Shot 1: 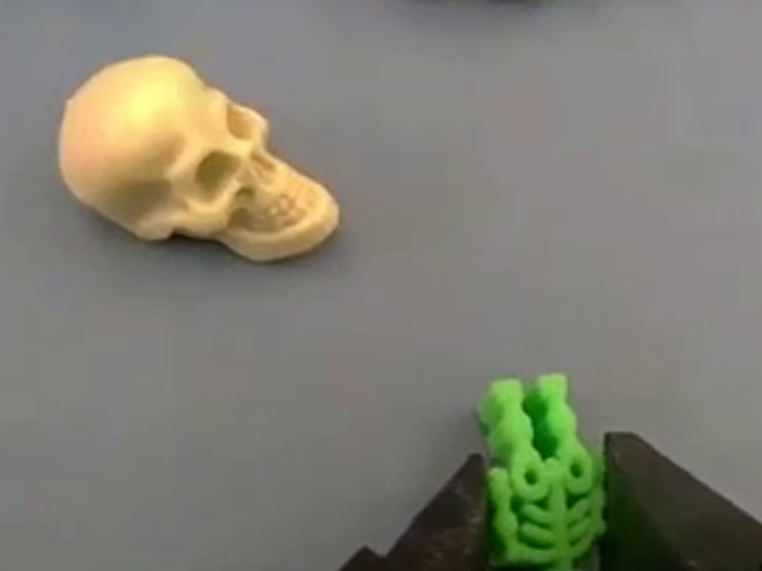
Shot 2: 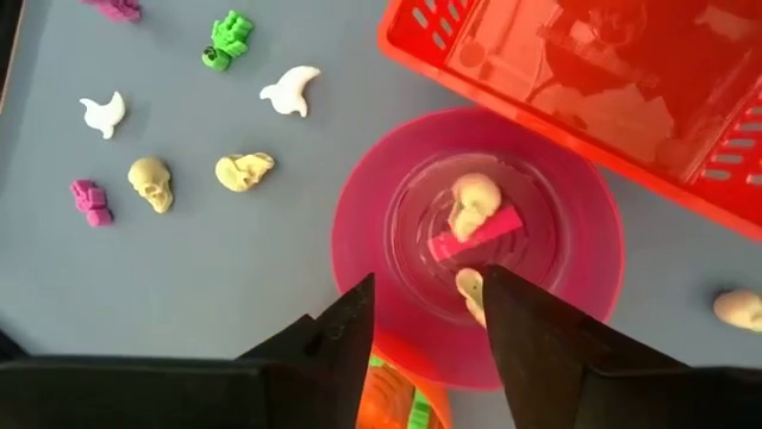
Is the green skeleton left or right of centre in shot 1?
right
